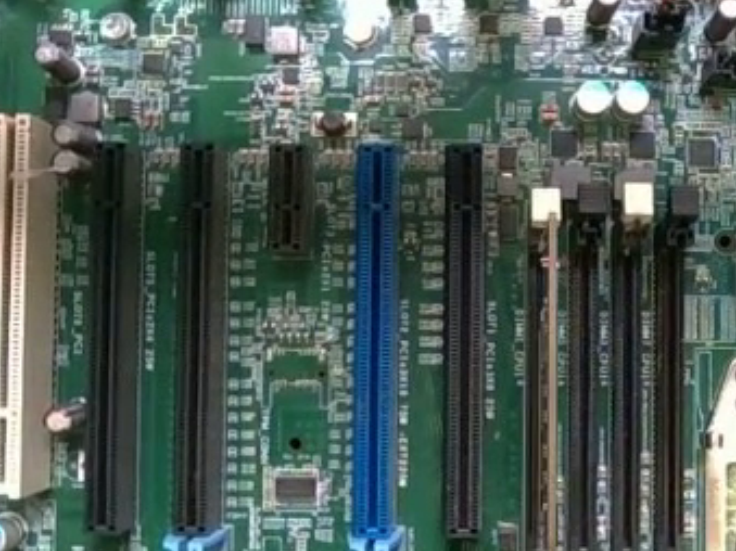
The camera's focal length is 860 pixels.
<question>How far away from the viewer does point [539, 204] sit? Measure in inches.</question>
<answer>around 7.3 inches</answer>
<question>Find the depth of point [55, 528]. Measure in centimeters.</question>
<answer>around 21.1 centimeters</answer>
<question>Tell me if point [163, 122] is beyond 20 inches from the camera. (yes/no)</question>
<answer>no</answer>
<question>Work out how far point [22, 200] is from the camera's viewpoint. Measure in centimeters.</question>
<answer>around 20.3 centimeters</answer>
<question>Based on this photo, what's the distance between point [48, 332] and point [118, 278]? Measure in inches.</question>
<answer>around 0.8 inches</answer>
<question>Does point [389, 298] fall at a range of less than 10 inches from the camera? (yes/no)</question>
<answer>yes</answer>
